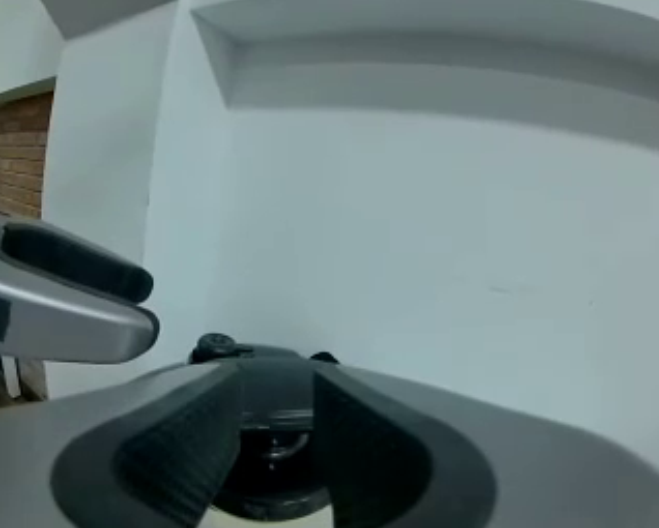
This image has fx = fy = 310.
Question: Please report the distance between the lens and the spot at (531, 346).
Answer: Depth: 53.4cm.

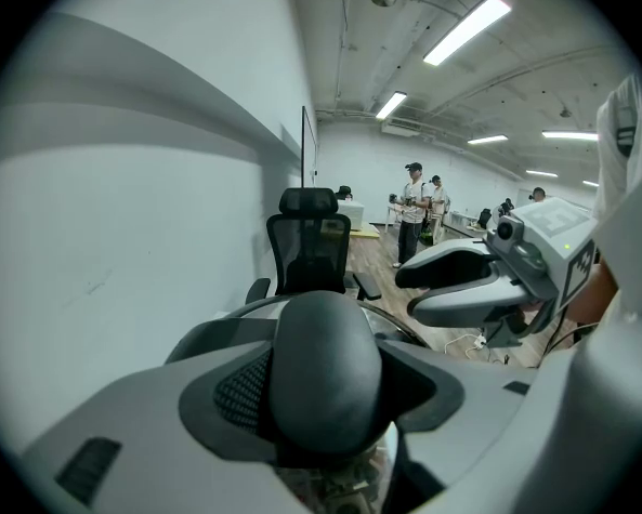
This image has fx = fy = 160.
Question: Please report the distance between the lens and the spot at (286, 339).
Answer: Depth: 9.5cm.

